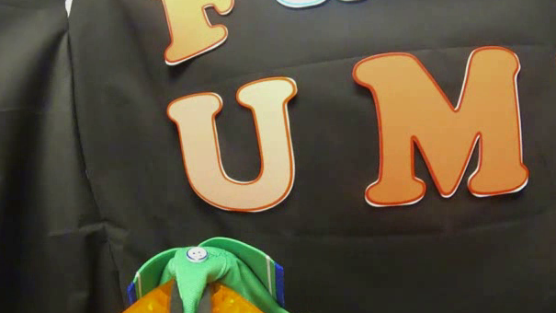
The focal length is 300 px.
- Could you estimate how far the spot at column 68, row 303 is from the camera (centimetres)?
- ~54.5 centimetres
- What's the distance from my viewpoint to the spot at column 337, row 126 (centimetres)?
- ~57.1 centimetres
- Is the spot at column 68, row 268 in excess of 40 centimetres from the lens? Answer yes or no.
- yes
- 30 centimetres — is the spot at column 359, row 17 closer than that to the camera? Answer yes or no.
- no
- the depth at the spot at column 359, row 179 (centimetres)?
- ~57.2 centimetres
